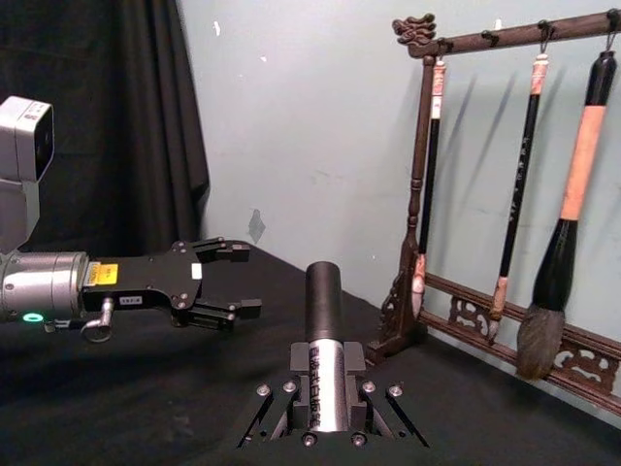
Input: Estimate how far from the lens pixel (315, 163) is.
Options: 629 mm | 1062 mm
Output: 629 mm
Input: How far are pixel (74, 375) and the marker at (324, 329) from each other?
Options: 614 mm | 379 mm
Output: 379 mm
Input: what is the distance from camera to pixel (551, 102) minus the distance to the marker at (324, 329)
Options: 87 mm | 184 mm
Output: 184 mm
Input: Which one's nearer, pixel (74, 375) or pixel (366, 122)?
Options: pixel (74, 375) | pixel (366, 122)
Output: pixel (74, 375)
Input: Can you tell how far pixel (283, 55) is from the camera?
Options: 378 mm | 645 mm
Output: 645 mm
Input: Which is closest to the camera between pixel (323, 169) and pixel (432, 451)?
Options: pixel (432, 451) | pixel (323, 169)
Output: pixel (432, 451)
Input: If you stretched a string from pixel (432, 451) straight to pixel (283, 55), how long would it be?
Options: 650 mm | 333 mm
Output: 650 mm
